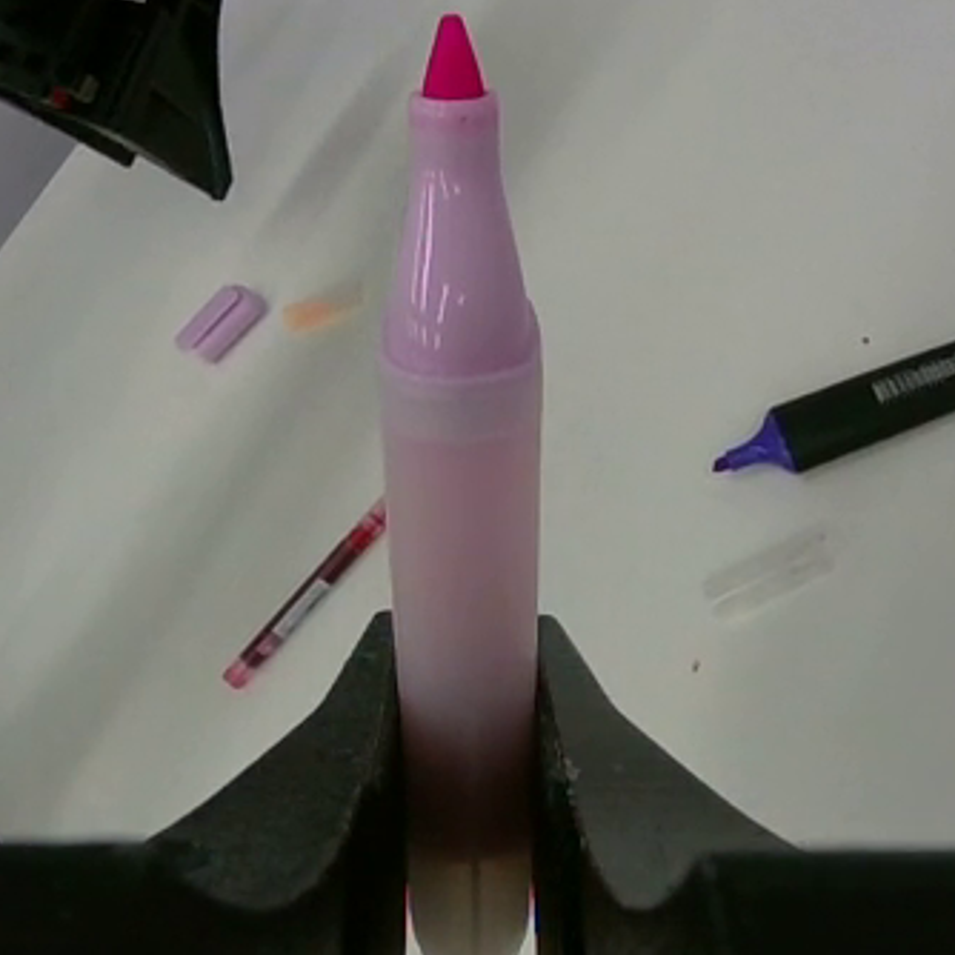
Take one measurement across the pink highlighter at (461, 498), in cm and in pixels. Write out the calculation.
Actual span ≈ 1.3 cm
Edge pixels: (387, 498), (538, 498)
Apparent span = 538 - 387 = 151 px
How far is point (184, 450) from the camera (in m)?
0.548
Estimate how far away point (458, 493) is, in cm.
9.4
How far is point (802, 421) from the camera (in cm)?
39.2
